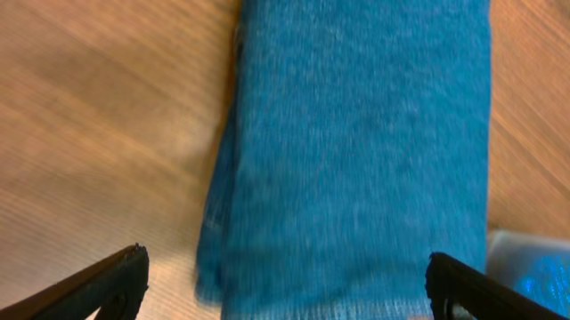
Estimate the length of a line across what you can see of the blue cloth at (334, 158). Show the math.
Real size ≈ 20.4 cm
Endpoints: (218, 158), (487, 160)
Size in pixels = √((487 - 218)² + (160 - 158)²) = 269 px
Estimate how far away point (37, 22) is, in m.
0.178
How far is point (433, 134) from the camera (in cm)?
20.2
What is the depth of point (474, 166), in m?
0.215
